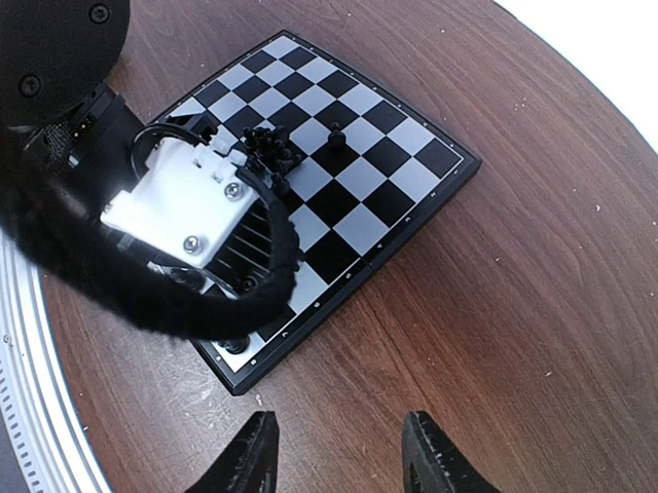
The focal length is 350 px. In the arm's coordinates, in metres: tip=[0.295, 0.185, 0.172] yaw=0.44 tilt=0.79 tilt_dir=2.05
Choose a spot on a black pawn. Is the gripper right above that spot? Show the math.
Black pawn: pixel (336, 139)
Where the gripper would land: (349, 398)
Offset right in the picture ≈ -0.003 m
Offset up in the picture ≈ 0.207 m
Picture right, in the arm's axes = (cos(yaw), sin(yaw)) = (cos(0.44), sin(0.44)) = (0.905, 0.426)
Picture up, in the arm's axes = (-sin(yaw), cos(yaw)) = (-0.426, 0.905)
Move = offset right × picture right + offset up × picture up = -0.003 × (0.905, 0.426) + 0.207 × (-0.426, 0.905) = (-0.091, 0.186) m
Target = tip + move = (0.295, 0.185) + (-0.091, 0.186) = (0.204, 0.371) m
Distance to move = √((-0.091)² + 0.186²) = 0.207 m
Lined up (within 0.02 m)? 0.207 ≥ 0.02, so no
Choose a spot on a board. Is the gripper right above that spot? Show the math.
Board: pixel (360, 200)
Where the gripper would land: (349, 398)
Offset right in the picture ≈ 0.014 m
Offset up in the picture ≈ 0.152 m
Picture right, in the arm's axes = (cos(yaw), sin(yaw)) = (cos(0.44), sin(0.44)) = (0.905, 0.426)
Picture up, in the arm's axes = (-sin(yaw), cos(yaw)) = (-0.426, 0.905)
Move = offset right × picture right + offset up × picture up = 0.014 × (0.905, 0.426) + 0.152 × (-0.426, 0.905) = (-0.052, 0.144) m
Target = tip + move = (0.295, 0.185) + (-0.052, 0.144) = (0.243, 0.329) m
Distance to move = √((-0.052)² + 0.144²) = 0.153 m
Lined up (within 0.02 m)? 0.153 ≥ 0.02, so no
